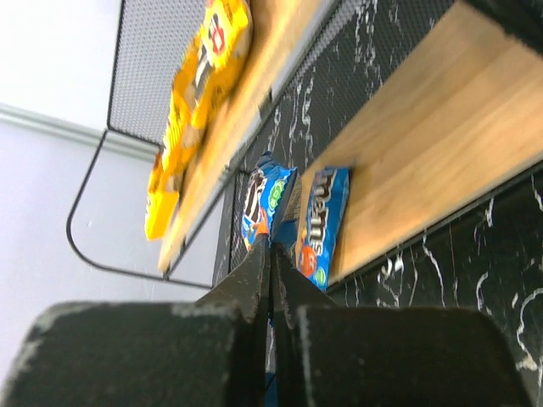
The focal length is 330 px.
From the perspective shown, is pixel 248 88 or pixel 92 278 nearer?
pixel 248 88

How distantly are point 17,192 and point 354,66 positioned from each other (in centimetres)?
69.0

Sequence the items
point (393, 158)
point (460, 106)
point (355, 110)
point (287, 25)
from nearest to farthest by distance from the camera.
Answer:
point (287, 25) < point (460, 106) < point (393, 158) < point (355, 110)

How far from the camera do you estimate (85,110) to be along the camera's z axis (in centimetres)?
71.2

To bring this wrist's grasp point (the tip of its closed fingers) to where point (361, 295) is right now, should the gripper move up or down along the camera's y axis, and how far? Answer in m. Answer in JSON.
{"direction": "down", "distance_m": 0.060}

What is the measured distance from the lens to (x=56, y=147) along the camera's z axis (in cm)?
72.3

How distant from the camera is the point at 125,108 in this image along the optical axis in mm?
671

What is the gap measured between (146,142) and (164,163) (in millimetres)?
617

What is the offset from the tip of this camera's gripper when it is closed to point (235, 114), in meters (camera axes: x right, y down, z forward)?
(-0.018, -0.065, 0.016)

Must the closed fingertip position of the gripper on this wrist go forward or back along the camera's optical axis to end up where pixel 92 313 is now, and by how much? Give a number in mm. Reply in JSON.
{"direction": "back", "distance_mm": 115}

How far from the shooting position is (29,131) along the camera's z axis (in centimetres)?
70.8

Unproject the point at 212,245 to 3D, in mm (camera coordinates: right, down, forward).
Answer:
(-152, 94, 812)

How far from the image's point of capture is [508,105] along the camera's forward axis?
197mm

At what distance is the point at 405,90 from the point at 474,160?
0.337ft

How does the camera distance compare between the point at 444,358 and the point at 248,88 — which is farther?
the point at 248,88

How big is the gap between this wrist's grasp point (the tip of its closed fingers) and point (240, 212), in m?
0.523

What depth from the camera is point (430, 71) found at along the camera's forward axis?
0.261 metres

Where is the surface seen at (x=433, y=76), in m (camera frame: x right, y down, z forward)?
(0.124, -0.102, 0.257)

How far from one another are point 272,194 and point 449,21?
22.8 centimetres

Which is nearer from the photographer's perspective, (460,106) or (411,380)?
(411,380)

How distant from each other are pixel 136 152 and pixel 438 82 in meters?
0.703

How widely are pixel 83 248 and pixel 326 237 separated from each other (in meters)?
0.593

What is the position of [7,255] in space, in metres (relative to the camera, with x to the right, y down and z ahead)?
(-0.515, 0.093, 0.631)

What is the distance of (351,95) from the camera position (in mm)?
392

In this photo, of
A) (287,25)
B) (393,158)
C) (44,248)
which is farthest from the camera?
(44,248)

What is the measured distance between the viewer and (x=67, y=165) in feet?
2.370

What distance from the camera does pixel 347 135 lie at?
0.349 metres
